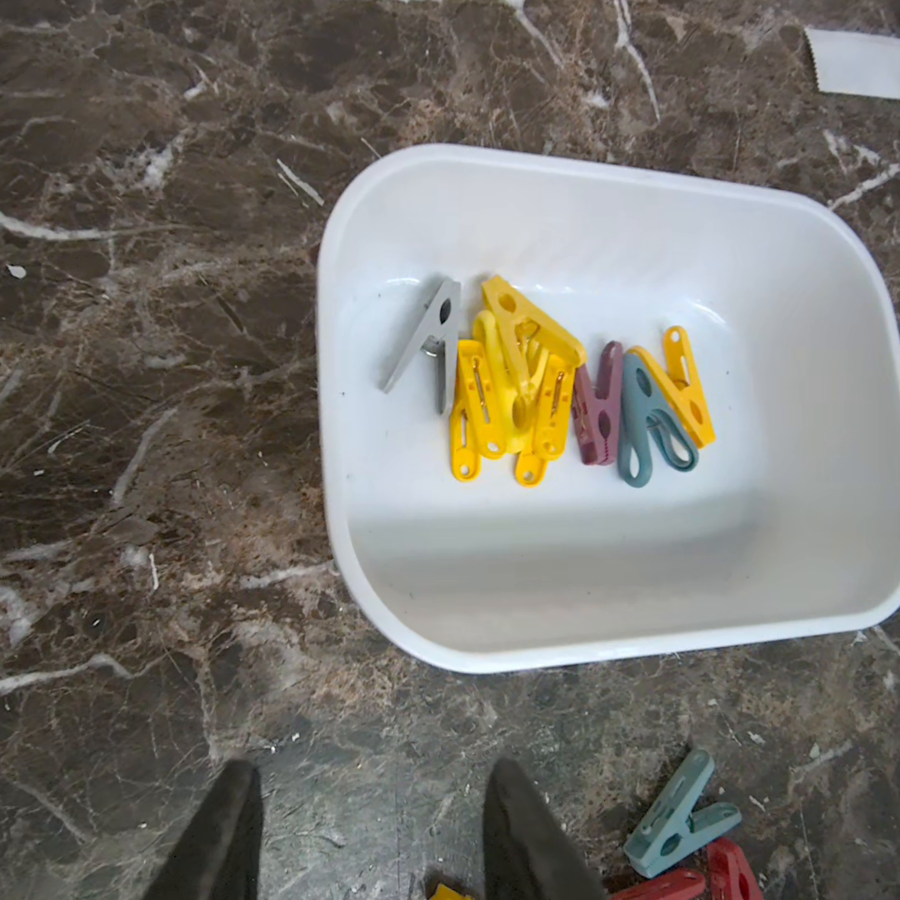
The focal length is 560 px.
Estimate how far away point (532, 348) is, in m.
0.24
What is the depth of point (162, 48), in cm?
23.8
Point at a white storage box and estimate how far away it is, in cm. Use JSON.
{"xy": [574, 574], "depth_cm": 24.9}
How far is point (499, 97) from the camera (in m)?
0.28
